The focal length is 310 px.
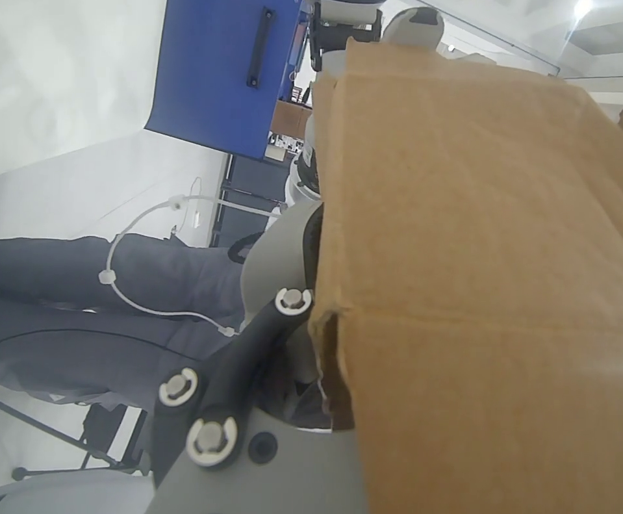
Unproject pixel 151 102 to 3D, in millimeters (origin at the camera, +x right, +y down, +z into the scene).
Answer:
(-268, -256, 510)

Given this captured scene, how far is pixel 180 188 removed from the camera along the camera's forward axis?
9.906 ft

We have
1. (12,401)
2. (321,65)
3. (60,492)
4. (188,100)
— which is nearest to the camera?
(321,65)

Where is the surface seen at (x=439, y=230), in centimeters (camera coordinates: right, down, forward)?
(3.0, -0.6, 7.0)

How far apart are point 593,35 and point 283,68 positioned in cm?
603.5

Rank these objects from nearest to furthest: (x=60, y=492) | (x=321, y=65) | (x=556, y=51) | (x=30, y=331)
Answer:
(x=321, y=65) → (x=60, y=492) → (x=30, y=331) → (x=556, y=51)

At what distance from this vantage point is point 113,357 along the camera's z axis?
0.694 metres

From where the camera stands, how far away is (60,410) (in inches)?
56.84

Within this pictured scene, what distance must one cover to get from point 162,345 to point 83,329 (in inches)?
6.80

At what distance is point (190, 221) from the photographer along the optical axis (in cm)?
364.2

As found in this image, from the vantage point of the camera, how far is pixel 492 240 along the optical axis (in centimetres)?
6.9

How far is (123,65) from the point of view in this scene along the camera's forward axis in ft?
1.281

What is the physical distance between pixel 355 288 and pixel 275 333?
0.028 m

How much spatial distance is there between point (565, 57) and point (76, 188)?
647.1 cm

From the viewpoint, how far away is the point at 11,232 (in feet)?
3.735

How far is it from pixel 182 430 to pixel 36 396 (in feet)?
2.876

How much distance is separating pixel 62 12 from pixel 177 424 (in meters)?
0.381

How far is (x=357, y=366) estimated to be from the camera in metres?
0.057

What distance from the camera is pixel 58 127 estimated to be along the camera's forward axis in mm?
314

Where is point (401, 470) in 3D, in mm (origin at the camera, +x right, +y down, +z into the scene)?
(15, 35, 51)

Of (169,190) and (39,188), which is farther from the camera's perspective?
(169,190)

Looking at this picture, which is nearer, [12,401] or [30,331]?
[30,331]

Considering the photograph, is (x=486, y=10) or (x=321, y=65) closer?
(x=321, y=65)
